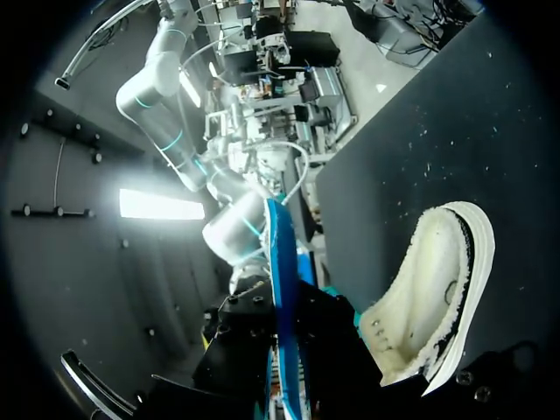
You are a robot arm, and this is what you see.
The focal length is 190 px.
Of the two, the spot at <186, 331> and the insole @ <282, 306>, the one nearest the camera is the insole @ <282, 306>.
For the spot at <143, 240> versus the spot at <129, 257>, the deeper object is the spot at <143, 240>.
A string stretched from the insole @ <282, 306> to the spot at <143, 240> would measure 10.5 ft.
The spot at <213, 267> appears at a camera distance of 15.1 ft.
